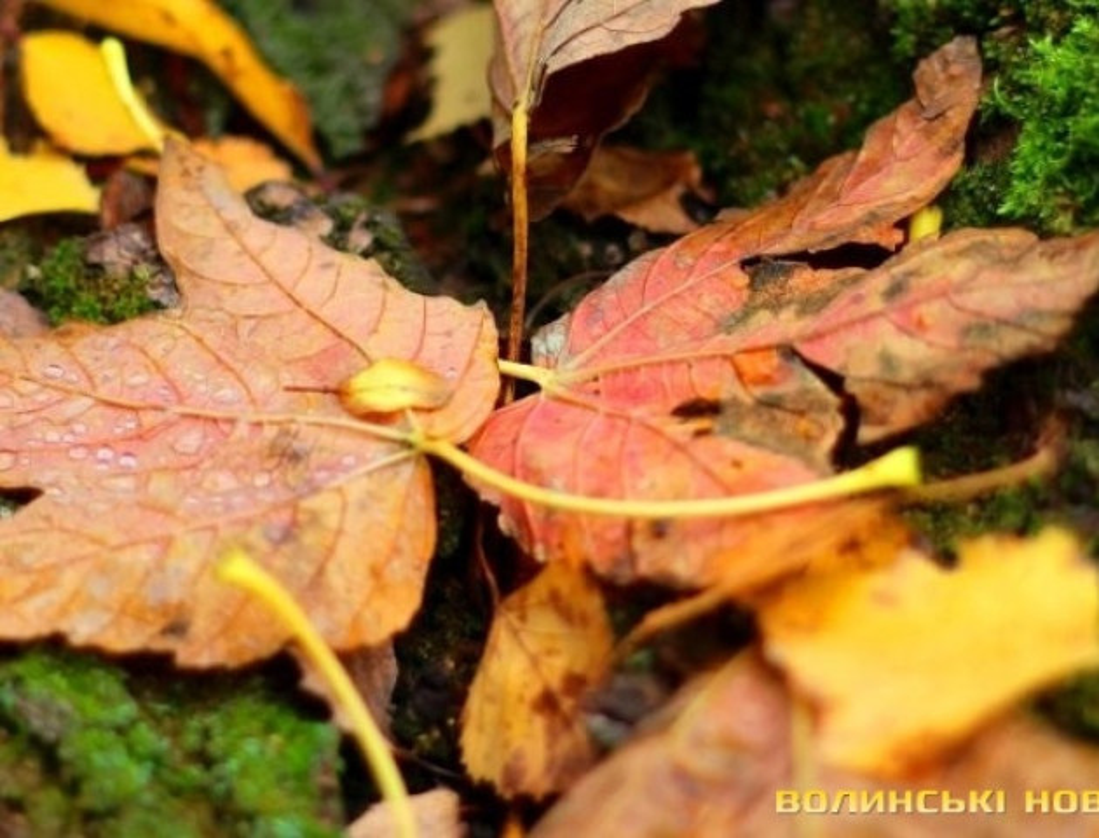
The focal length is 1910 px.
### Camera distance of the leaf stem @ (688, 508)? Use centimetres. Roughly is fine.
28 cm from the camera.

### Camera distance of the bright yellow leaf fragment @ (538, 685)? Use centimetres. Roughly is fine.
29 cm from the camera.

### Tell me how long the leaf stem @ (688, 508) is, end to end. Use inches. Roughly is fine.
It's about 3 in long.

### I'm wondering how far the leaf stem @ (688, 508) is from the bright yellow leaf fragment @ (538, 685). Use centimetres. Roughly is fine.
4 cm or so.

